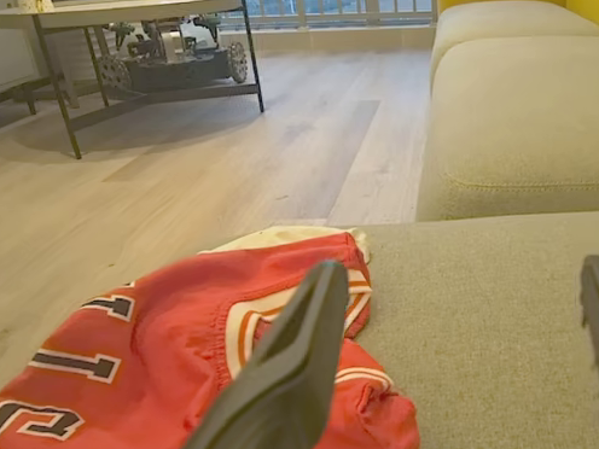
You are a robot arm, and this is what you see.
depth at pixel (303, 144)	212.0 centimeters
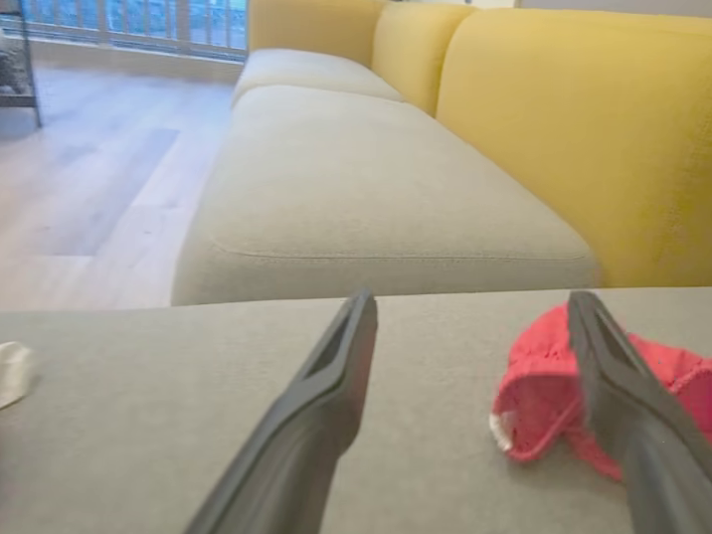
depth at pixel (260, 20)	265.8 centimeters
